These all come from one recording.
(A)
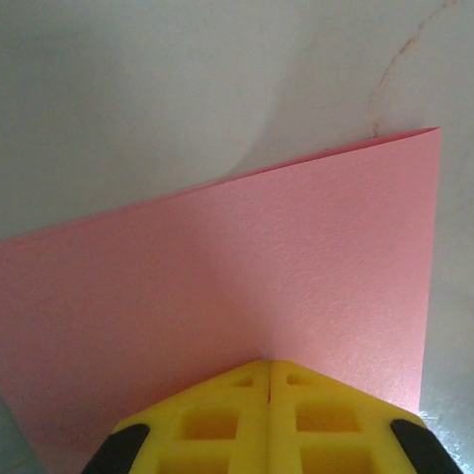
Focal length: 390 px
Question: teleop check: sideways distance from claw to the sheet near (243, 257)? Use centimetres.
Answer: 0.6 cm to the left

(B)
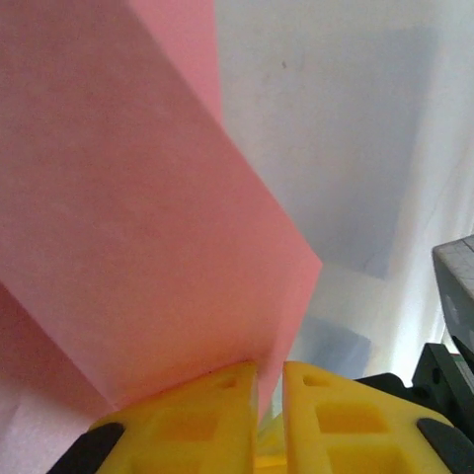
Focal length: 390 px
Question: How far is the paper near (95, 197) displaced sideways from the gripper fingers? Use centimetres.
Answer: 2.8 cm to the left

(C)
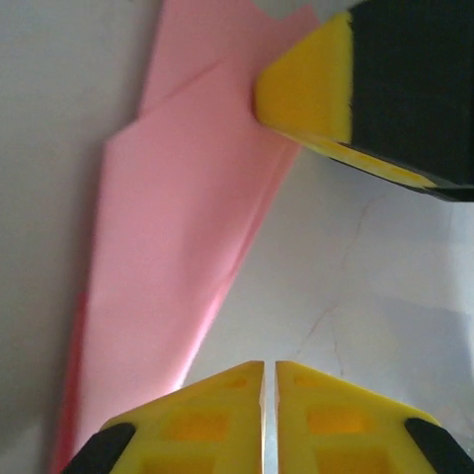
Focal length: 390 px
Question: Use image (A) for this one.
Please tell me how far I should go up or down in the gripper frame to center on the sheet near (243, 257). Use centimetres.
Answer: 3.4 cm up

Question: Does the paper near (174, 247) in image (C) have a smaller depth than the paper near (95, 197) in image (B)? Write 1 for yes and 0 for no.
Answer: 0

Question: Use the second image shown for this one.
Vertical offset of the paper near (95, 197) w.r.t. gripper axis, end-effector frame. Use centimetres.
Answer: 5.1 cm up

